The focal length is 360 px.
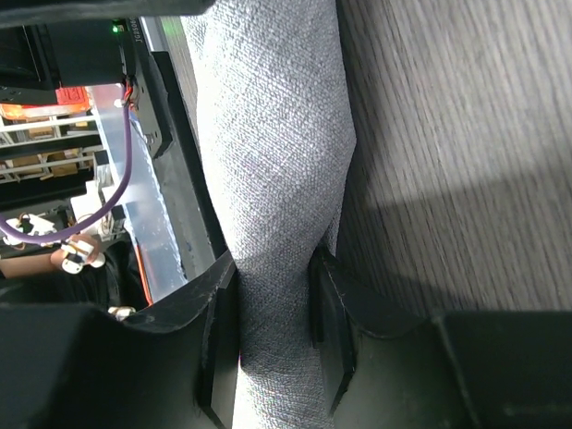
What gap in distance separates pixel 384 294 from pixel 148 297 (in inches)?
26.15

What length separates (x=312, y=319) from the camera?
0.121 m

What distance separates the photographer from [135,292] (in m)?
0.992

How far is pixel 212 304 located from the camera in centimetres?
8.5

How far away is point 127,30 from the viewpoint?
0.971 feet

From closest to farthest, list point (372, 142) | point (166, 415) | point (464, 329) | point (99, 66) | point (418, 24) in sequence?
point (464, 329) < point (166, 415) < point (418, 24) < point (372, 142) < point (99, 66)

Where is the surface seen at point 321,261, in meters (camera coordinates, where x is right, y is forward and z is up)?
(0.012, 0.122, -0.016)

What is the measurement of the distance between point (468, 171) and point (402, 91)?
2.7 cm

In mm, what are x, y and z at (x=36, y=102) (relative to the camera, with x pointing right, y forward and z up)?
(-198, 285, 89)

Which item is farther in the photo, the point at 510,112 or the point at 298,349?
the point at 298,349

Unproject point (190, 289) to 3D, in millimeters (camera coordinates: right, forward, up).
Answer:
(-25, 95, -20)

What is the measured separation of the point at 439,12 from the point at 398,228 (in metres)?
0.058

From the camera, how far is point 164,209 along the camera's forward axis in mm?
389

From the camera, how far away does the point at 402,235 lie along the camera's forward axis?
0.109 meters

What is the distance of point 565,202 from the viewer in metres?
0.070

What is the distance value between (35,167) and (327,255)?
3.992 metres

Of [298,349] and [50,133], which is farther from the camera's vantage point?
[50,133]

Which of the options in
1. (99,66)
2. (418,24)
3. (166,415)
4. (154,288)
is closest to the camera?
(166,415)

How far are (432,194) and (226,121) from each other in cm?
5.9

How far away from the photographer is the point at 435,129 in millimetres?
90

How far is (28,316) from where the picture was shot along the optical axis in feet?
0.112

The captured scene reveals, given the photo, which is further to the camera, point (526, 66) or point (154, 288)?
point (154, 288)

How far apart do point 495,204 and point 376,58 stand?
0.050 m
